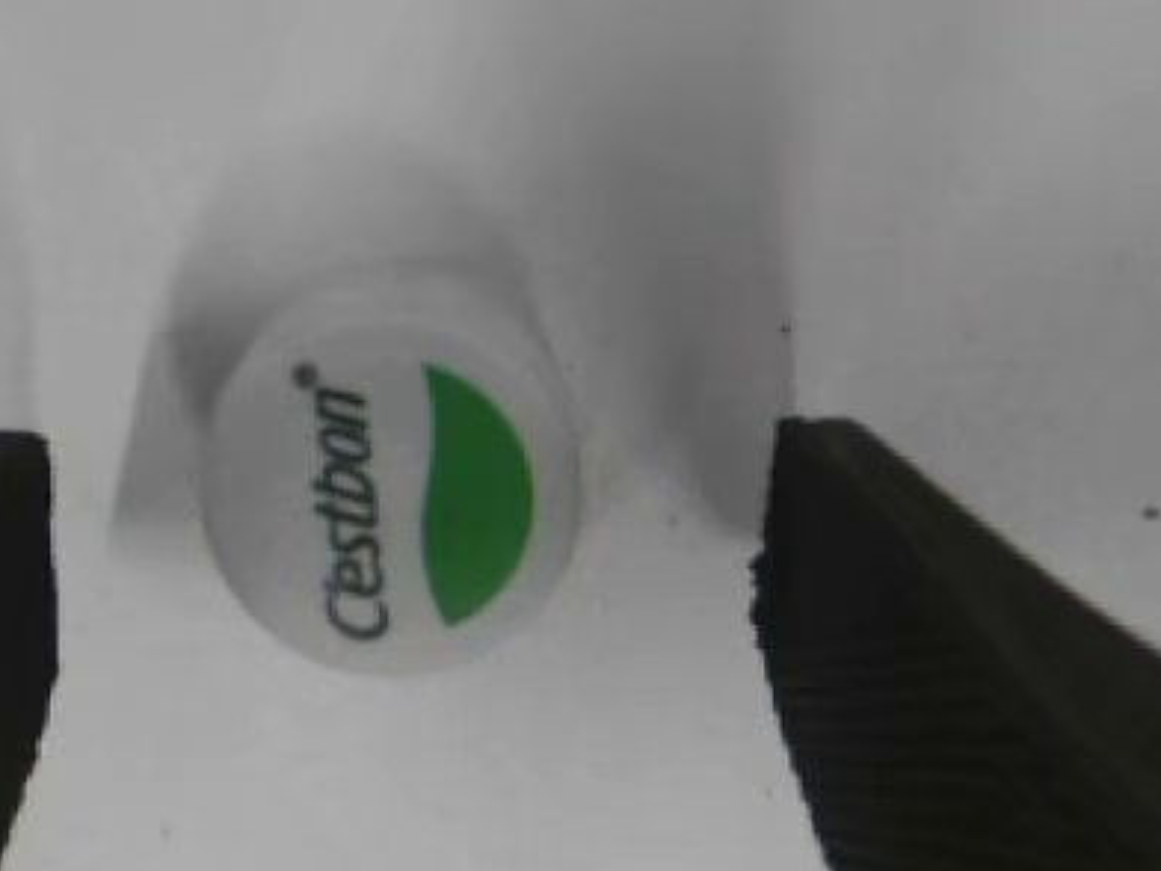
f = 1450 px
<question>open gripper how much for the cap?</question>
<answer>Maybe 2.9 cm.</answer>
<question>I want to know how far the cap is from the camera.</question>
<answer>10.9 cm from the camera.</answer>
